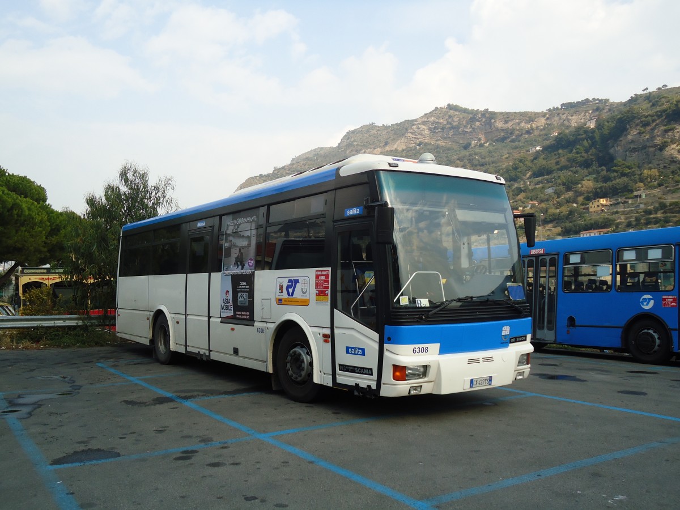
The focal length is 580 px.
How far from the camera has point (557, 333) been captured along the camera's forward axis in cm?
1482

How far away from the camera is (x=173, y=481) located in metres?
4.85

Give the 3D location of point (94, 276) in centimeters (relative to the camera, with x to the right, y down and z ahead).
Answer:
(-756, 67, 1792)

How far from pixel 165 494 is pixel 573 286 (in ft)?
40.3

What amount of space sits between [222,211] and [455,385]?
5513mm

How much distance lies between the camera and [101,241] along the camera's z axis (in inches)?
715

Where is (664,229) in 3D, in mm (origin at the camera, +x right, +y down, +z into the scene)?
(6963, -540, 12453)

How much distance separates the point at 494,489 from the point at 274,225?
5.30 m

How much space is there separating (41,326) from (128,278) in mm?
4190

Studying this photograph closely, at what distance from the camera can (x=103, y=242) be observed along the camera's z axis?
59.7 ft

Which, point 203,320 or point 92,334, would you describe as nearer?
point 203,320

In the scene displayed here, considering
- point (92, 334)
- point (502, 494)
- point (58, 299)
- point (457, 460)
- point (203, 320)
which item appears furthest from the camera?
point (58, 299)

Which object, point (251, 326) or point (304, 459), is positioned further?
point (251, 326)

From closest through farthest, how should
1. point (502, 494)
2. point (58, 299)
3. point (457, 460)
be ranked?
point (502, 494), point (457, 460), point (58, 299)

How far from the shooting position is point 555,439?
6.04 meters

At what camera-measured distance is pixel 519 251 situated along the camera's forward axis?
7703 mm

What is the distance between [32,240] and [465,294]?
107 ft

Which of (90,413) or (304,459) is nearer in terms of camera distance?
(304,459)

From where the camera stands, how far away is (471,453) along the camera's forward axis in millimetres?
5590

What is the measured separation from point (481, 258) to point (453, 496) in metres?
3.42

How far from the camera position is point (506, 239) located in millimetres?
7660

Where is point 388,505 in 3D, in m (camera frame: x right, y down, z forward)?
(0.35, 1.83, 4.25)

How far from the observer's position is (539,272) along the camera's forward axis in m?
15.4
